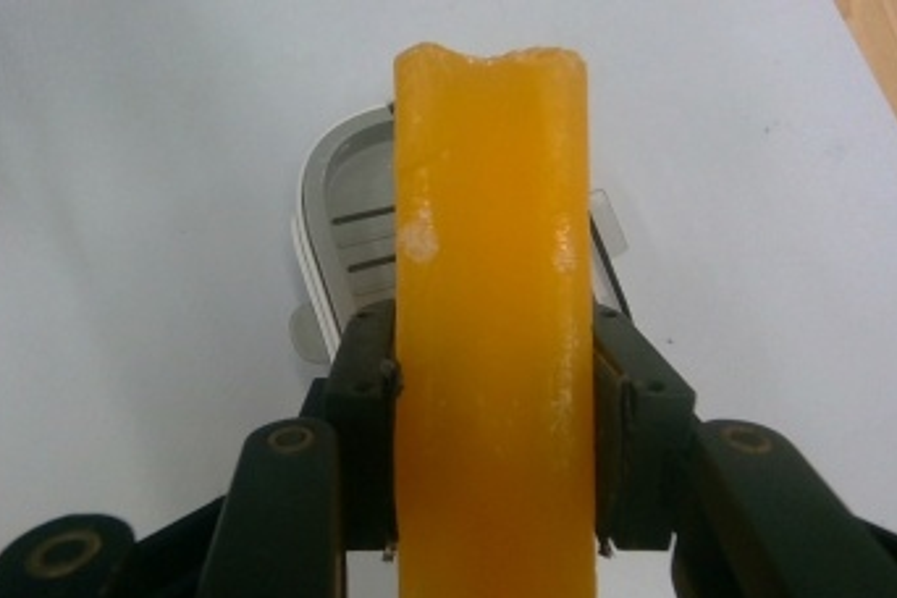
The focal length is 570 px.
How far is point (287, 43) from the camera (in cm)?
23.2
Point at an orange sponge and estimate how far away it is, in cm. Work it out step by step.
Pixel: (497, 300)
Edges: (395, 338), (592, 336)
Apparent size = sqrt((592 - 395)**2 + (338 - 336)**2) = 197 px
Physical size ~ 2.9 cm
Distance from the camera = focal length * physical size / apparent size = 570 * 2.9 / 197 = 8.4 cm
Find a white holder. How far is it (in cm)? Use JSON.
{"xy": [339, 242], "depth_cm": 17.1}
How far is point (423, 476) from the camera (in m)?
0.08
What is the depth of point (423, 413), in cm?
8.3
